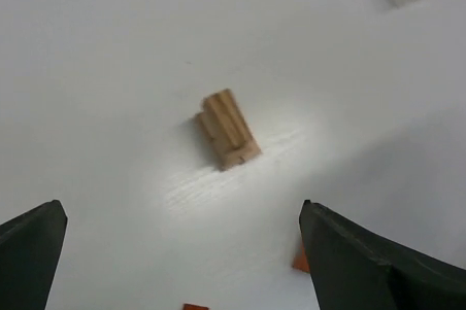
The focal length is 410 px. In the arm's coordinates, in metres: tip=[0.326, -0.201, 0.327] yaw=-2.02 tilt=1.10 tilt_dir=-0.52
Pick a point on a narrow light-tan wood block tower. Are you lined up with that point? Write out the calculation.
Narrow light-tan wood block tower: pixel (221, 119)
Going straight down, the gripper lands at: (152, 239)
Gap right in the image ≈ 0.067 m
Gap up in the image ≈ 0.118 m
Image right, in the arm's axes = (cos(yaw), sin(yaw)) = (cos(-2.02), sin(-2.02)) = (-0.434, -0.901)
Image up, in the arm's axes = (-sin(yaw), cos(yaw)) = (0.901, -0.434)
Move = gap right × image right + gap up × image up = 0.067 × (-0.434, -0.901) + 0.118 × (0.901, -0.434) = (0.077, -0.112) m
New position = tip + move = (0.326, -0.201) + (0.077, -0.112) = (0.403, -0.313) m
Length of the move = √(0.077² + (-0.112)²) = 0.136 m
Lined up (within 0.02 m)? 0.136 ≥ 0.02, so no
